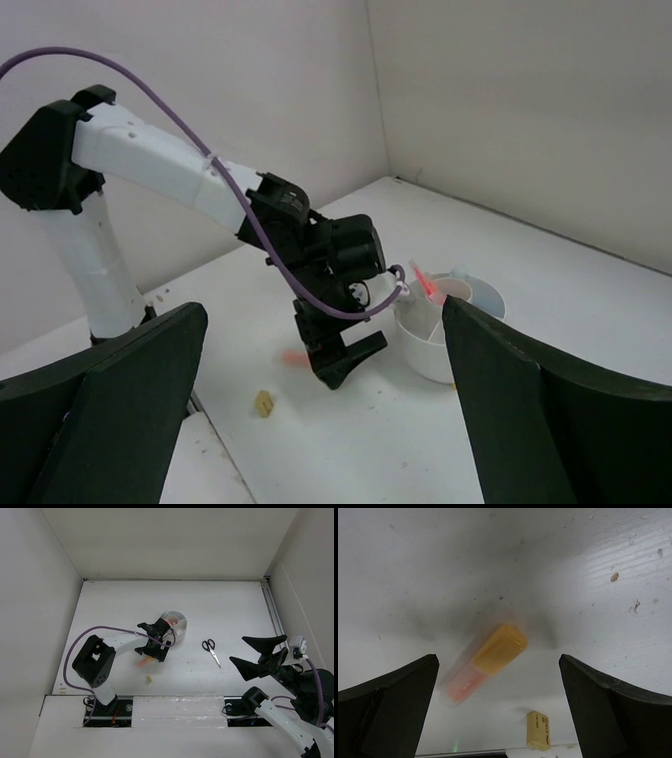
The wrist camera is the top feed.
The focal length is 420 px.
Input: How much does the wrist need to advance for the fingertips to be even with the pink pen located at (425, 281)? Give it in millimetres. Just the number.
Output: 245
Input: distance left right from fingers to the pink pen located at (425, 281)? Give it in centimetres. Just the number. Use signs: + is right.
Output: +12.3
